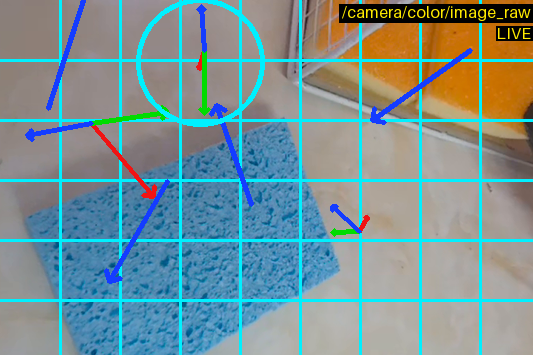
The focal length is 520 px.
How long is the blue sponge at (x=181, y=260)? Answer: 11.8 cm
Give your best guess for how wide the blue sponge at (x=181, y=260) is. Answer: 7.3 cm
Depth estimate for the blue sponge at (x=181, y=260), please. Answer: 21.7 cm
